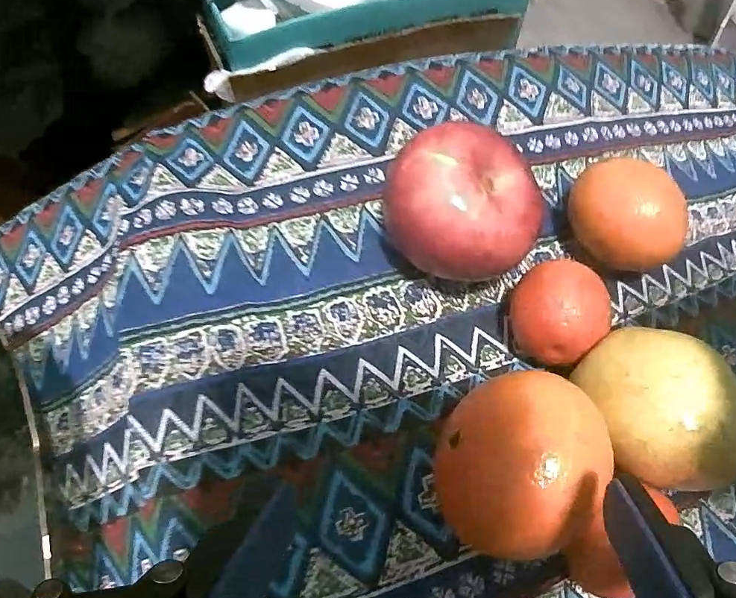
How far does pixel (362, 235) lie from the point of view of this shot (metres)?
=> 0.231
Of pixel (499, 479) and pixel (458, 563), which sits deeper in the scene?
=> pixel (458, 563)
At what distance from the camera does pixel (370, 304) appear (metres)?
=> 0.212
dist pixel (131, 473) to pixel (349, 422) (metres)?
=> 0.103
For the log: distance between pixel (362, 235) and pixel (370, 304) (metres)?
=> 0.040
Estimate depth: pixel (349, 422). Report lengths in metres.
=> 0.184
Pixel (205, 502) — depth (metres)?
=> 0.157
How far away does pixel (131, 473) sit from the point where this was shot (metres)?
=> 0.174
